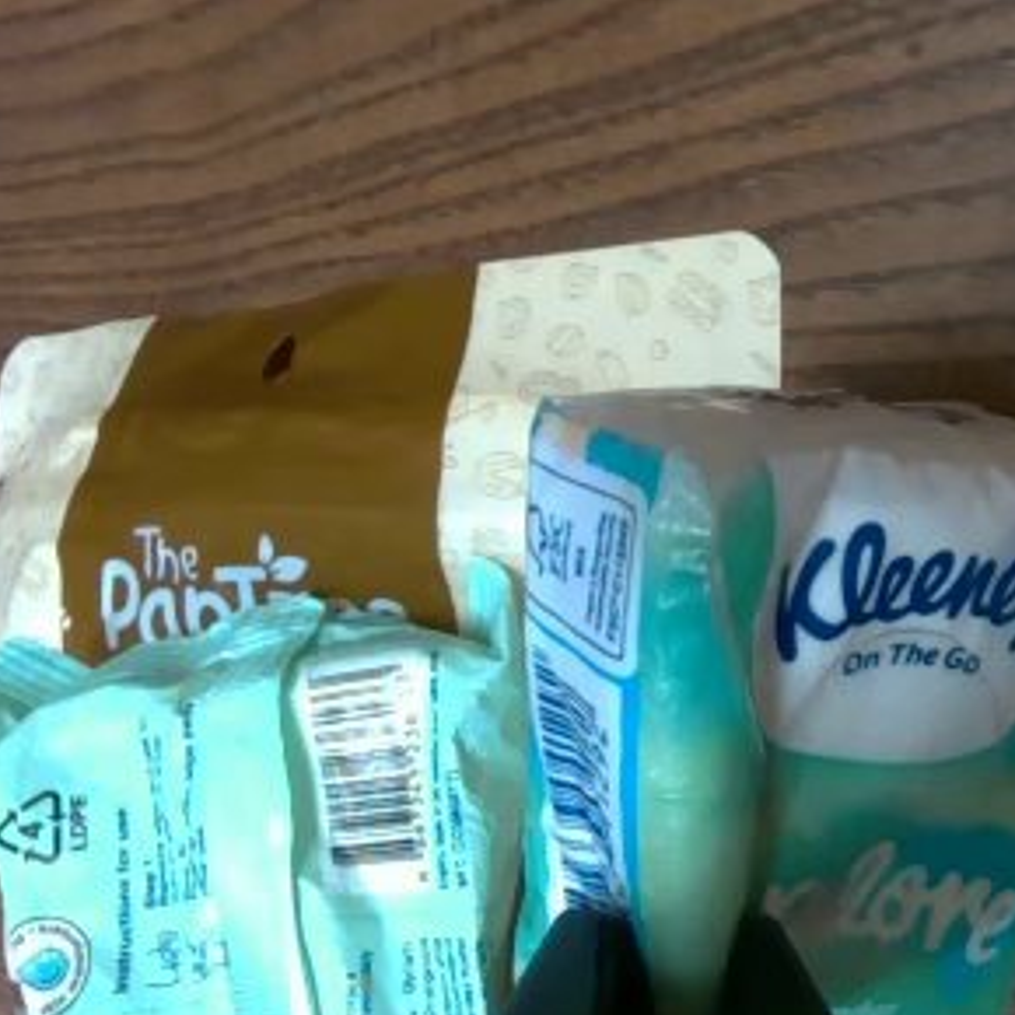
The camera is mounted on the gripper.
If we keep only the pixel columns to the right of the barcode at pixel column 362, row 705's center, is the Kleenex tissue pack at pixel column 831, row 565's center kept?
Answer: Yes
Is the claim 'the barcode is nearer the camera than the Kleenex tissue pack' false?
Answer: Yes
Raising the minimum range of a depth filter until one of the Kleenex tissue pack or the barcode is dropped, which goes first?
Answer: The Kleenex tissue pack
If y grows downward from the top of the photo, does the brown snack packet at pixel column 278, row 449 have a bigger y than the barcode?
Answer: No
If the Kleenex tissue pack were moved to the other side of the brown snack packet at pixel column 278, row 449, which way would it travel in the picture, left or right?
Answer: Left
